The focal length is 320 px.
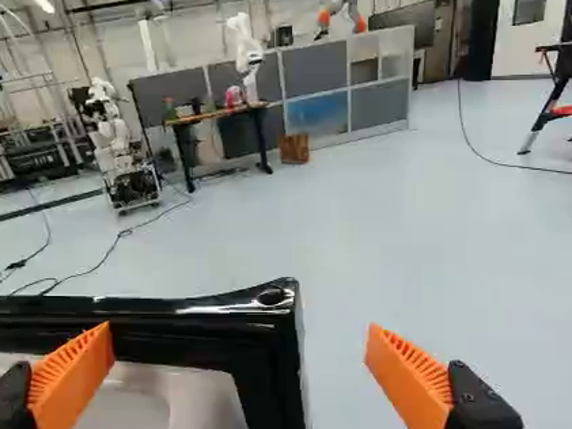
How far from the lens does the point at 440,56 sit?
8819 millimetres

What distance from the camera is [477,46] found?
8793mm

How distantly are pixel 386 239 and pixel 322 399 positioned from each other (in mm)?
1225

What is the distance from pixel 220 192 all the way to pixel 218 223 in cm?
83.5

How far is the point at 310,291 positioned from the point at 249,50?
2546mm

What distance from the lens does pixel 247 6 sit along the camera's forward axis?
791.8 cm

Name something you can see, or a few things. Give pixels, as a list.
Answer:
- black-rimmed door (264, 365)

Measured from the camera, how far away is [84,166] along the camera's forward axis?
571.6 cm

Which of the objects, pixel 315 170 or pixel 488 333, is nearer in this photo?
pixel 488 333

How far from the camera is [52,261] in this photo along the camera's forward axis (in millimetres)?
2304

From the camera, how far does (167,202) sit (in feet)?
10.82

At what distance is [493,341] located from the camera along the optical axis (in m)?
1.22

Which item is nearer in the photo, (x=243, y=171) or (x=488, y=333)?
(x=488, y=333)

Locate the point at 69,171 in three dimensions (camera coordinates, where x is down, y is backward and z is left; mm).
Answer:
(-780, -5519, 3880)

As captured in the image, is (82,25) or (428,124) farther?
(82,25)

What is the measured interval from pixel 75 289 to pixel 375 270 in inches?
70.60

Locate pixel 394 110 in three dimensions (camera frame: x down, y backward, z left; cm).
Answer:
(-135.7, -478.7, -142.9)

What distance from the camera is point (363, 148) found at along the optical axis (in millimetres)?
4277
